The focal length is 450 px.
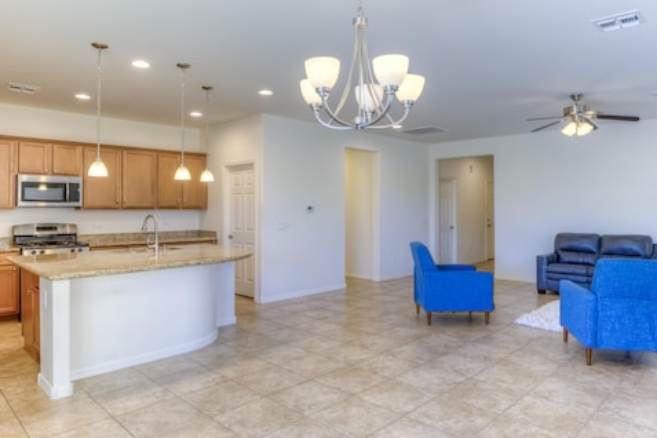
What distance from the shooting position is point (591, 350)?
12.9 feet

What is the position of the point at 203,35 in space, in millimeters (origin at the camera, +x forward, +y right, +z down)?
(3538, -981, -1447)

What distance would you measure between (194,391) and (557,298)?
549 centimetres

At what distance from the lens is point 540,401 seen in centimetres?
320

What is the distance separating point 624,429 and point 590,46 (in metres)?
2.91

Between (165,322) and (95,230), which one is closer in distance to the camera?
(165,322)

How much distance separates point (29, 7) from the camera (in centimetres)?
308

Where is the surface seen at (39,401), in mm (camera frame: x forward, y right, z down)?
(3306, -2046, 1289)

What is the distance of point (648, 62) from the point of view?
4.07 meters

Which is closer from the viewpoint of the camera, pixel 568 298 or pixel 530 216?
pixel 568 298

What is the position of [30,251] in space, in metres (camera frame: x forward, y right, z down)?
(5.51, -3.54, 0.38)

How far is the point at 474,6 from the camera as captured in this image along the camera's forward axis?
2983mm

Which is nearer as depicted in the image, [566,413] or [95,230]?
[566,413]

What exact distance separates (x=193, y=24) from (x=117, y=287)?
7.32 ft

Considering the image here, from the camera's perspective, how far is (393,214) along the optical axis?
27.7 ft

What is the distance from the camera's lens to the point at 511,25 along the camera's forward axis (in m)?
3.28

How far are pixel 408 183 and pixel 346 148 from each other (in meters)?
1.78

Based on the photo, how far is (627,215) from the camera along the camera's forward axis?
6935 millimetres

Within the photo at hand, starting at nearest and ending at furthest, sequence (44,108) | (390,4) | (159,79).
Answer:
(390,4) < (159,79) < (44,108)

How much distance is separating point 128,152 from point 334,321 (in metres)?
3.84

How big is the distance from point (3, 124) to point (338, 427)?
5786 millimetres

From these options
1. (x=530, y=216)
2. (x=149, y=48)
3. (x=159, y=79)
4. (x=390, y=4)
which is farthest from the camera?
(x=530, y=216)

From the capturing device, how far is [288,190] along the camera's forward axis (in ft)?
21.6
